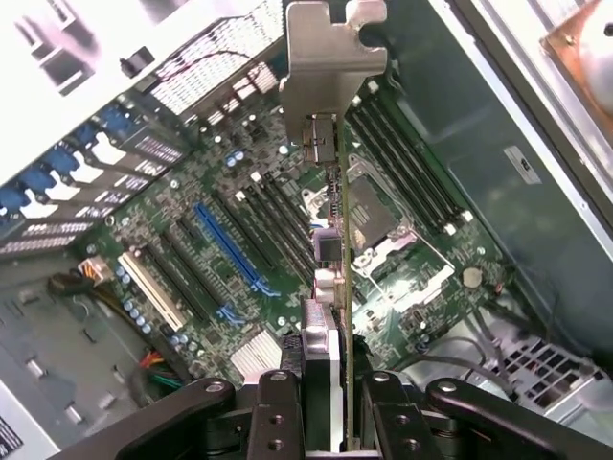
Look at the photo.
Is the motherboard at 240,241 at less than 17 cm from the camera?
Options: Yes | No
No
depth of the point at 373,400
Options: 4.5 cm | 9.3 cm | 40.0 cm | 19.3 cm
9.3 cm
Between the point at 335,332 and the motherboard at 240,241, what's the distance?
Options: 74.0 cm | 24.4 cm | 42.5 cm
24.4 cm
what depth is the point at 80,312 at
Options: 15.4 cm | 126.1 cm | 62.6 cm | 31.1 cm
31.1 cm
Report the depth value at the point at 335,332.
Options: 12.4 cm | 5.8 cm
12.4 cm
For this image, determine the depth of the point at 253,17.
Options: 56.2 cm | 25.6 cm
25.6 cm
